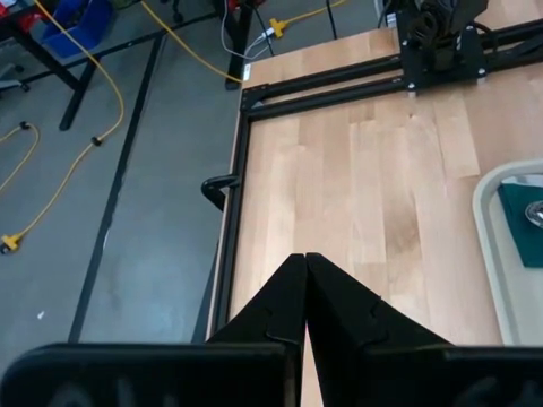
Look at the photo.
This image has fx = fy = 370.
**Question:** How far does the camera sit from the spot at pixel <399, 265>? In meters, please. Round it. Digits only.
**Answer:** 0.51

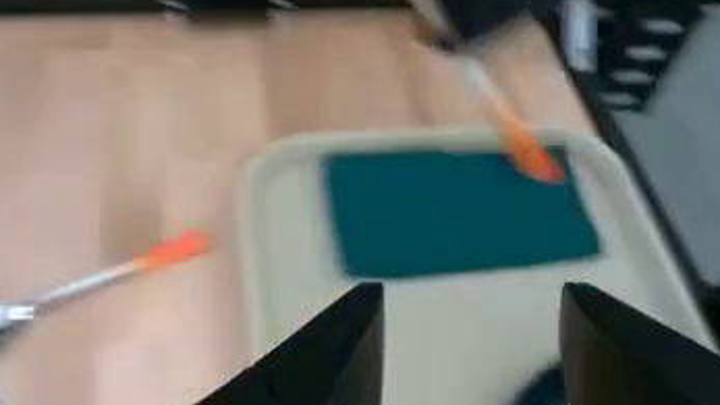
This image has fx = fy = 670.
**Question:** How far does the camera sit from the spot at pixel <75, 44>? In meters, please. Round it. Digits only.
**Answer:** 0.67

